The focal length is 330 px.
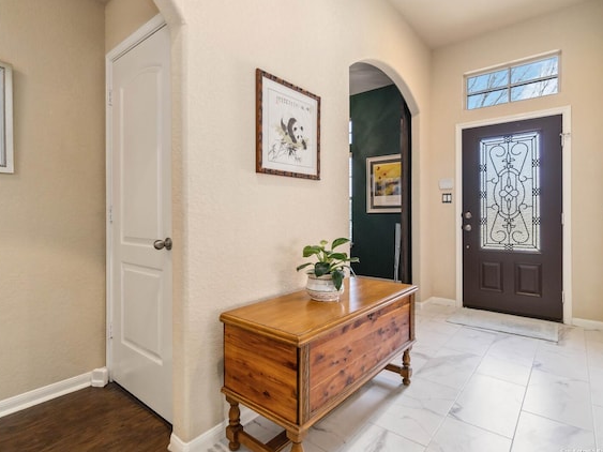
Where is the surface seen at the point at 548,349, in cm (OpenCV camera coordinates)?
(202, 101, 266)

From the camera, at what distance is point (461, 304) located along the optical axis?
3.87 metres

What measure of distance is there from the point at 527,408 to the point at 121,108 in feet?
9.99

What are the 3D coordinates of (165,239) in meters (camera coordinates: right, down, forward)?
(-0.72, 0.07, 1.77)

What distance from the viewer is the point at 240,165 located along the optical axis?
175cm

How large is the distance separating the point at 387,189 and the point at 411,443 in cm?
380

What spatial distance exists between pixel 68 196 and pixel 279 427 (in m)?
1.92

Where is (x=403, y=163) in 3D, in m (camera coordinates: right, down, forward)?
(1.20, -0.74, 3.87)

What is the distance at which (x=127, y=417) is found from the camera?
73.4 inches

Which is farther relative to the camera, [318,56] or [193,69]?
[318,56]

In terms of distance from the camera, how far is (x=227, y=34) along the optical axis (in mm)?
1691

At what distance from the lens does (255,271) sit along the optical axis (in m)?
1.83

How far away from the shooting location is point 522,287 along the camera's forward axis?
3.49 metres

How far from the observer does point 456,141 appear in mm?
3853

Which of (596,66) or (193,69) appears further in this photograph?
(596,66)

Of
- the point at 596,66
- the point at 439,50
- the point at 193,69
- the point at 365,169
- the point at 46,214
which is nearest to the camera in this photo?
the point at 193,69

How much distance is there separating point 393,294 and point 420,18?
120 inches

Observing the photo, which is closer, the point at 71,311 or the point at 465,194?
the point at 71,311

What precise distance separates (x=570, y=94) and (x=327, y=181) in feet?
9.20

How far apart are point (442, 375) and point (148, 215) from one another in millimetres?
2188

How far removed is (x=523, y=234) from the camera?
3465 mm

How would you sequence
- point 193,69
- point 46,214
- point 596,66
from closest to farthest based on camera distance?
1. point 193,69
2. point 46,214
3. point 596,66

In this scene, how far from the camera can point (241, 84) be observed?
1.75m
